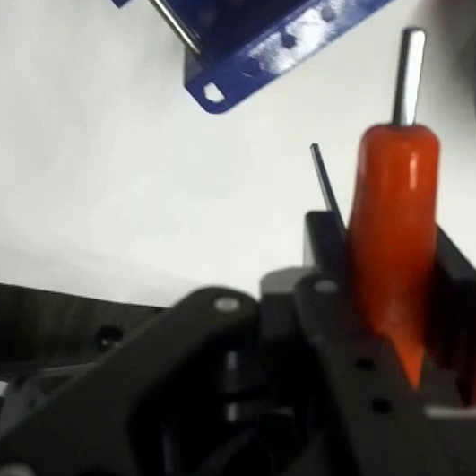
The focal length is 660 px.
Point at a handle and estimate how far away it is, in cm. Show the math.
Location: (398, 199)
Endpoints: (352, 205), (435, 210)
Apparent size = sqrt((435 - 352)**2 + (210 - 205)**2) = 83 px
Real size ~ 1.7 cm
Distance from the camera = focal length * real size / apparent size = 660 * 1.7 / 83 = 13.5 cm
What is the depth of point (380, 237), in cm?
13.8
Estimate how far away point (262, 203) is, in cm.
46.0
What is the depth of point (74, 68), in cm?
39.1
